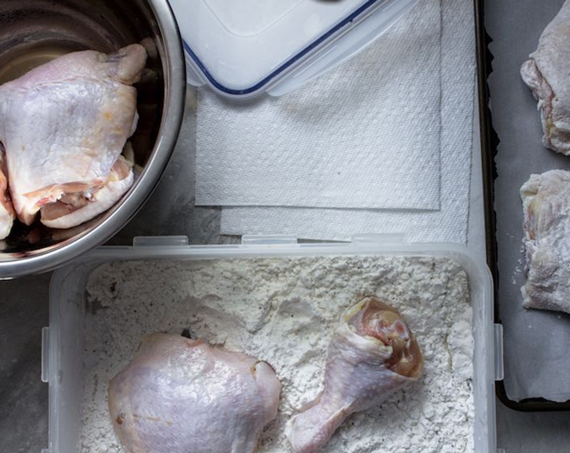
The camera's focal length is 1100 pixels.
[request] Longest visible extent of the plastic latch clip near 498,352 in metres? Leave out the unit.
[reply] 0.04
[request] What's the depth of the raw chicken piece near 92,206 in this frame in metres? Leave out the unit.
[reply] 0.75
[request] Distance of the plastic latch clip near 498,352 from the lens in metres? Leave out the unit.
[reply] 0.81
